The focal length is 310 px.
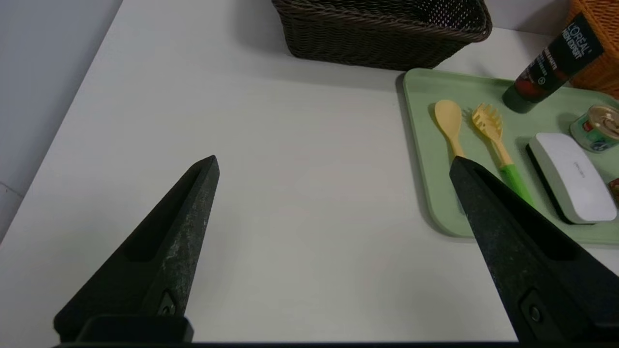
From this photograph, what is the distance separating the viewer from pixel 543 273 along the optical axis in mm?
72

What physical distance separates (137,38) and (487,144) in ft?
1.64

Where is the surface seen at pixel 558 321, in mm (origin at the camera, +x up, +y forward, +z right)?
(-33, 68, 55)

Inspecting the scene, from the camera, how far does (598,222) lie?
359 millimetres

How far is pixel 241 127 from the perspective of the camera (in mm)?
380

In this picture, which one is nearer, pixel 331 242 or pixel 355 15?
pixel 331 242

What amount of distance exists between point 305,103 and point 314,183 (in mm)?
117

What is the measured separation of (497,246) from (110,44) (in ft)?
1.63

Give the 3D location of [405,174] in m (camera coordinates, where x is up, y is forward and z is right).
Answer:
(-0.003, 0.379, 0.121)

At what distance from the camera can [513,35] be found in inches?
21.93

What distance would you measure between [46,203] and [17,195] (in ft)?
0.15

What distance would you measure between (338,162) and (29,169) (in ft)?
1.12

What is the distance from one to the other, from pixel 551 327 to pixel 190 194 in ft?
0.33

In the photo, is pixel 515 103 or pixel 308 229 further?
pixel 515 103

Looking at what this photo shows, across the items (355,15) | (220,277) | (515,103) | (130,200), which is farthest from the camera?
(515,103)

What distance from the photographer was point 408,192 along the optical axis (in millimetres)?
368

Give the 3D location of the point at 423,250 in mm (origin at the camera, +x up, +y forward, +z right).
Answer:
(-85, 337, 127)

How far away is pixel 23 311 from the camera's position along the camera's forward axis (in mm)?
261

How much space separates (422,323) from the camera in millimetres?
301

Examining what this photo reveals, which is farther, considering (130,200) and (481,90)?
(481,90)

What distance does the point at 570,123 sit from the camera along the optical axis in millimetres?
461

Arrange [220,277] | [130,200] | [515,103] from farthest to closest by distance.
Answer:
[515,103], [130,200], [220,277]

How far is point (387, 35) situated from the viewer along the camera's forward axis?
0.40m
